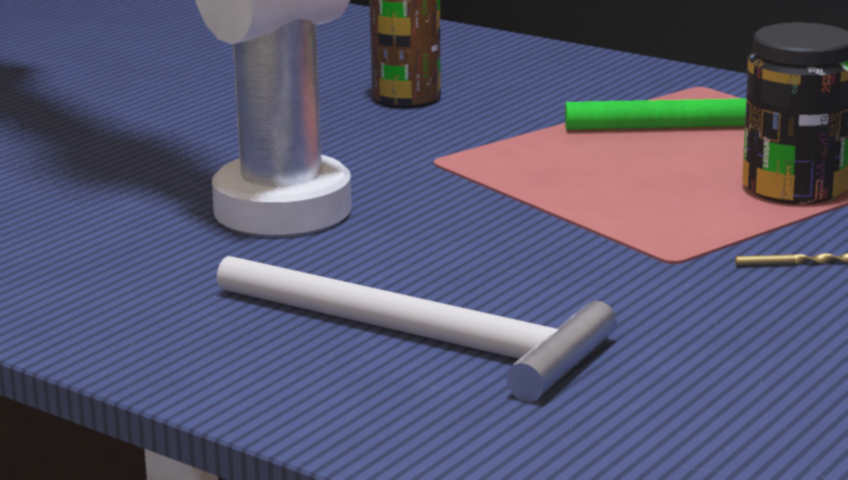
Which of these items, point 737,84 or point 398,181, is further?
point 737,84

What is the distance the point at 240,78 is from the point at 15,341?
0.940 ft

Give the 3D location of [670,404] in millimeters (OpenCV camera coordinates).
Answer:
(156, 104, 1179)

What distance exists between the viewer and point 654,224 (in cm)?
145.7

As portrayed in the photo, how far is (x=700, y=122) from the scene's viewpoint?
166.1 centimetres

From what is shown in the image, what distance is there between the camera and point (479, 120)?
1712 millimetres

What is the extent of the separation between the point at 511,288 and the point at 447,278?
1.99 inches

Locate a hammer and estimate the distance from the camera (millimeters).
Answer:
[435,321], 1257 millimeters

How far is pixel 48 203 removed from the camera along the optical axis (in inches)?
60.27

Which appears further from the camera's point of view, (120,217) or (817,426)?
(120,217)

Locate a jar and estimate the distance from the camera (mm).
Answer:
[797, 114], 1458 mm

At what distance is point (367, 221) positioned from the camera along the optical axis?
1481 millimetres

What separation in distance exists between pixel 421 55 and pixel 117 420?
63.5 cm

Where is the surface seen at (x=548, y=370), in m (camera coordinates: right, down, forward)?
(0.079, 0.083, 1.182)

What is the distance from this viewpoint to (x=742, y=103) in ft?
5.446

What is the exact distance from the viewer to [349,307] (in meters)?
1.291

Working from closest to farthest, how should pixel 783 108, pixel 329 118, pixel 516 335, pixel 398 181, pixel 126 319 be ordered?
pixel 516 335
pixel 126 319
pixel 783 108
pixel 398 181
pixel 329 118

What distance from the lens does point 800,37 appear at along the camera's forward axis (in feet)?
4.826

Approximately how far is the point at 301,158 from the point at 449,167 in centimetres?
17.7
